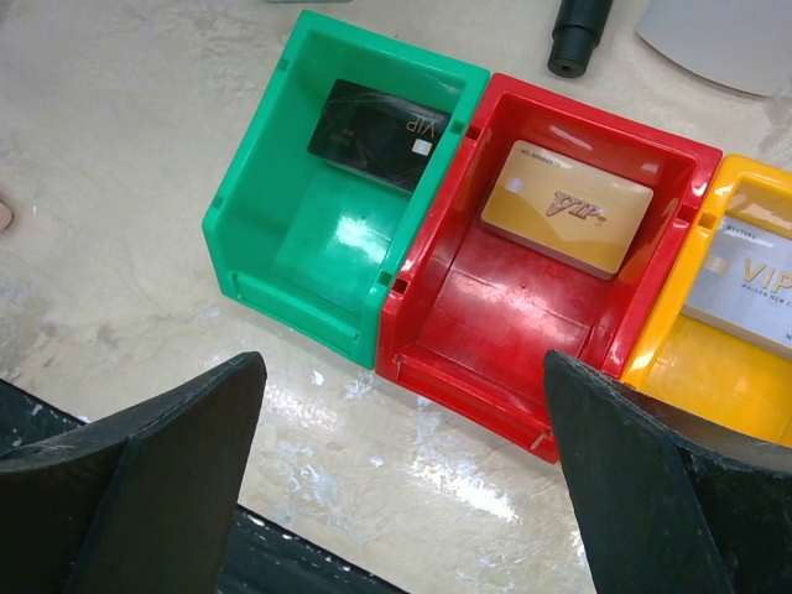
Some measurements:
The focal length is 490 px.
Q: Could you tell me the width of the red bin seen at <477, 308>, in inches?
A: 4.7 inches
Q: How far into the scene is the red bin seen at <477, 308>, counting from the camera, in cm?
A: 32.3 centimeters
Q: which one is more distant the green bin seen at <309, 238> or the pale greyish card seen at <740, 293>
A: the green bin
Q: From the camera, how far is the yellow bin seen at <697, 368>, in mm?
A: 293 millimeters
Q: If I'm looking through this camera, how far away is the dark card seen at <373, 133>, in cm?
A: 31.6 centimeters
